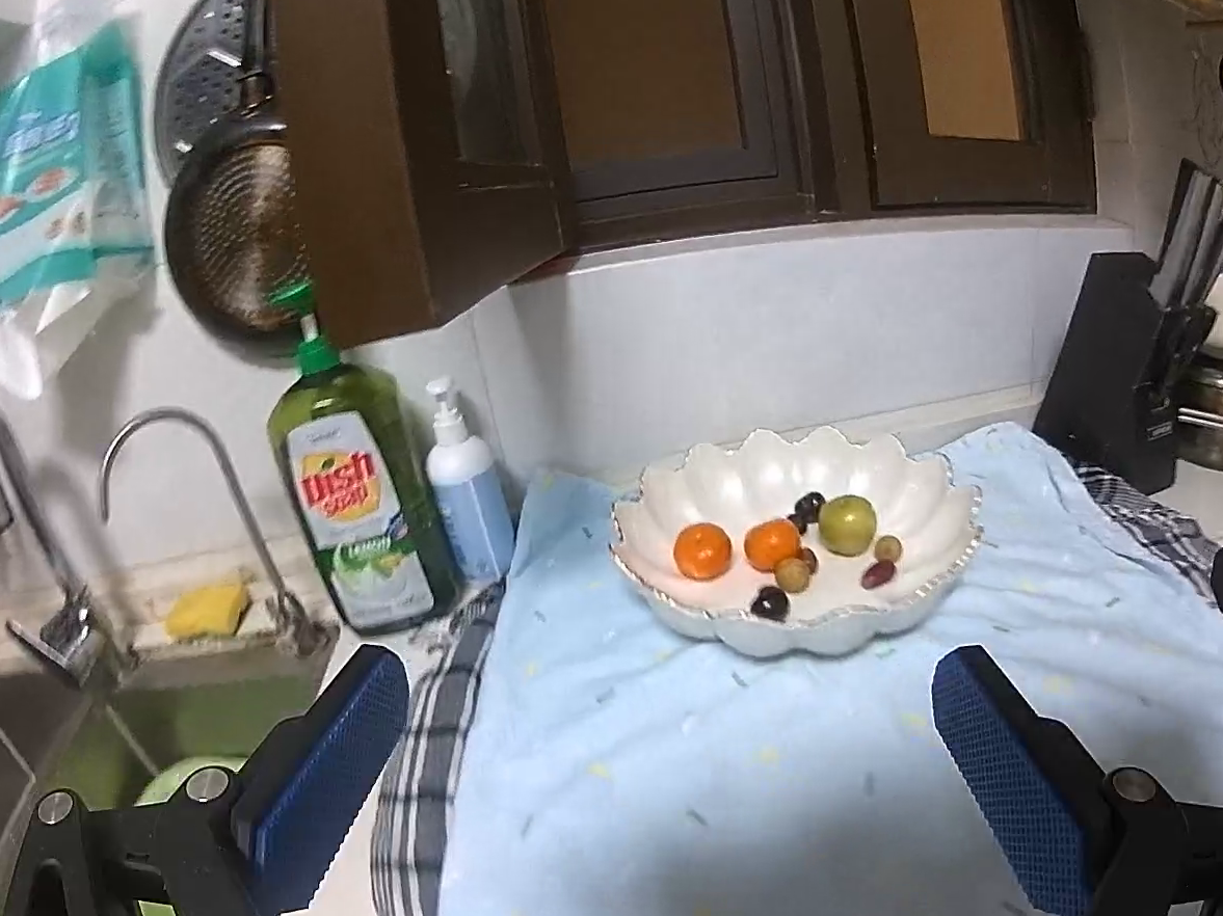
Operator: what depth is the open brown cabinet door at
[a] 12.9 inches [b] 8.0 inches
Robot: b
Operator: Which one is less deep in the scene, the pump bottle @ (468, 490) or the light blue towel?
[a] the light blue towel [b] the pump bottle
Robot: a
Operator: Can you tell how far the green dish soap bottle @ (362, 490) is from the camera?
[a] 17.5 inches [b] 30.2 inches
Robot: a
Operator: Do you know how wide the pump bottle @ (468, 490) is?
[a] 4.8 inches [b] 2.3 inches
Robot: b
Operator: Along the viewing direction, how far away is the white scalloped bowl?
[a] 32.6 inches [b] 19.9 inches
Robot: b
